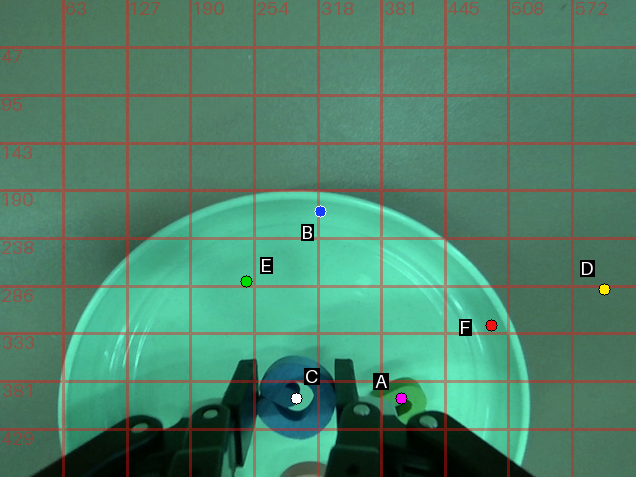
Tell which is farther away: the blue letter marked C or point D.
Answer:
Point D
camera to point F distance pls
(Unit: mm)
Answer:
164 mm
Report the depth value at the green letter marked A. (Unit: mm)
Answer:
178 mm
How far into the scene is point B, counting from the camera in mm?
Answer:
159 mm
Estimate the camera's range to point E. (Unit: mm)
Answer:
174 mm
